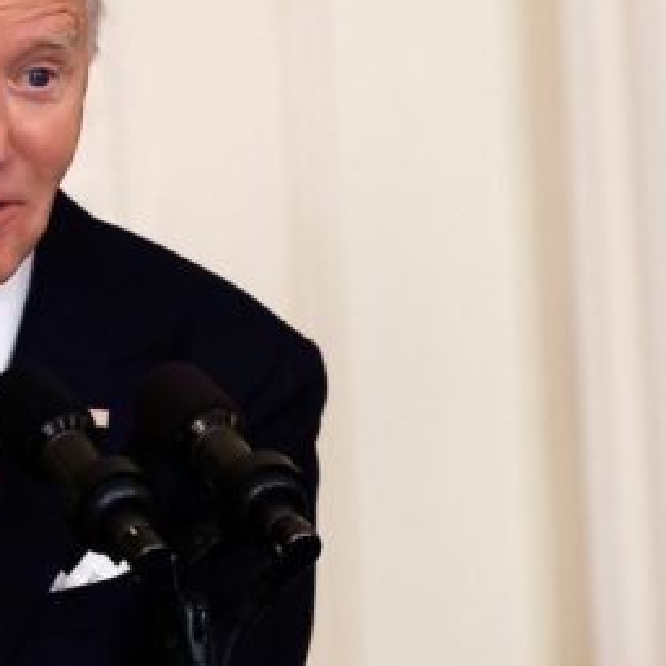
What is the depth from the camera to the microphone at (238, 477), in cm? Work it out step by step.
Opposite edges: (141, 383), (317, 558)
Actual span across the view ≈ 11.7 cm
Span in pixels = sqrt((317 - 141)^2 + (558 - 383)^2) = 248 px
Focal length ≈ 8900 px
Distance from the camera = focal length * actual span / span in pixels = 8900 * 11.7 / 248 = 419.9 cm
